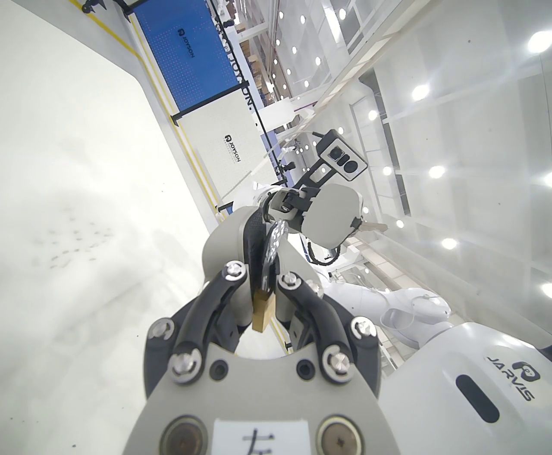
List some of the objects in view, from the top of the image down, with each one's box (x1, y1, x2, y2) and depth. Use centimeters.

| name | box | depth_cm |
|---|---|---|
| blue partition panel | [134, 0, 238, 111] | 242.3 |
| ceiling light | [412, 84, 430, 101] | 375.4 |
| black camera module | [329, 147, 343, 161] | 26.4 |
| black camera module | [343, 160, 358, 173] | 27.5 |
| ceiling light | [429, 165, 445, 178] | 408.0 |
| ceiling light | [442, 238, 458, 250] | 440.0 |

